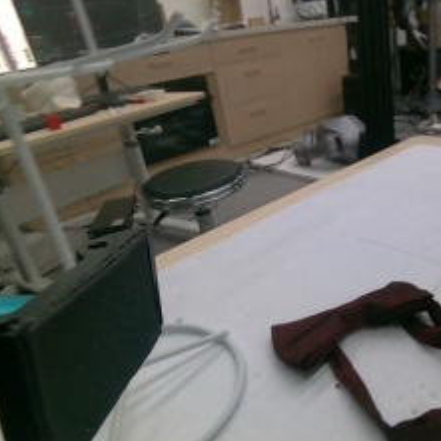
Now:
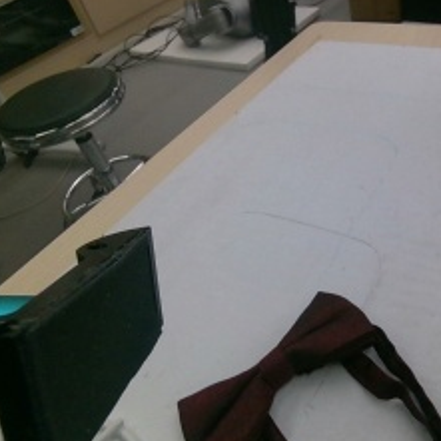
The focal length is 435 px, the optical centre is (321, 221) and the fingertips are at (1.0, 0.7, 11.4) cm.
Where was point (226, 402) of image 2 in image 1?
[310, 327]
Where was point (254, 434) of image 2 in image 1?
[327, 348]
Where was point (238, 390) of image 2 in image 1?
[320, 321]
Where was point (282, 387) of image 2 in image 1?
[352, 332]
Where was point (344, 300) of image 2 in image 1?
[411, 285]
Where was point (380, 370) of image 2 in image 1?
[432, 326]
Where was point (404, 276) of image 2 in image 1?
out of view
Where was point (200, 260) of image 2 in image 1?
[301, 257]
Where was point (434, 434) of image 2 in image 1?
out of view
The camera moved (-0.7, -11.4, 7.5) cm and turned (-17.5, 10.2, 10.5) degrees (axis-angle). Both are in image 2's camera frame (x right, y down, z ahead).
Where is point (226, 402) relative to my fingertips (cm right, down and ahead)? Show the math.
Same point in image 1: (310, 327)
Lens distortion: small
Without the rotation = (310, 327) rotated by (17.5, -10.2, -10.5) degrees = (240, 200)
Parallax in y = 200 - 402 = -202 px
Pixels from centre = 200 - 221 = -21 px
Depth = (focal length · move down - pixels from centre · move ahead) / parallax = (435 · (-11.4) - (-21) · 7.5) / (-202) = (-4959 - (-157.5)) / (-202) = -4801.5 / (-202) = 23.8 cm
Right of the camera = (x - centre x) · depth / focal length = (226 - 321) · 23.8 / 435 = -5.2 cm
Down from the camera = (y - centre y) · depth / focal length = (402 - 221) · 23.8 / 435 = 9.9 cm
From the fingertips = (right, down, depth) - fingertips = (-5.2, 9.9, 23.8) - (1.0, 0.7, 11.4) = (-6.2, 9.2, 12.4) cm
Between the fingers? no
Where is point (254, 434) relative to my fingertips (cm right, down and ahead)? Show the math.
Same point in image 1: (327, 348)
Lens distortion: small
Without the rotation = (327, 348) rotated by (17.5, -10.2, -10.5) degrees = (261, 217)
Parallax in y = 217 - 434 = -217 px
Pixels from centre = 217 - 221 = -4 px
Depth = (focal length · move down - pixels from centre · move ahead) / parallax = (435 · (-11.4) - (-4) · 7.5) / (-217) = (-4959 - (-30)) / (-217) = -4929 / (-217) = 22.7 cm
Right of the camera = (x - centre x) · depth / focal length = (254 - 321) · 22.7 / 435 = -3.5 cm
Down from the camera = (y - centre y) · depth / focal length = (434 - 221) · 22.7 / 435 = 11.1 cm
From the fingertips = (right, down, depth) - fingertips = (-3.5, 11.1, 22.7) - (1.0, 0.7, 11.4) = (-4.5, 10.4, 11.3) cm
Between the fingers? no
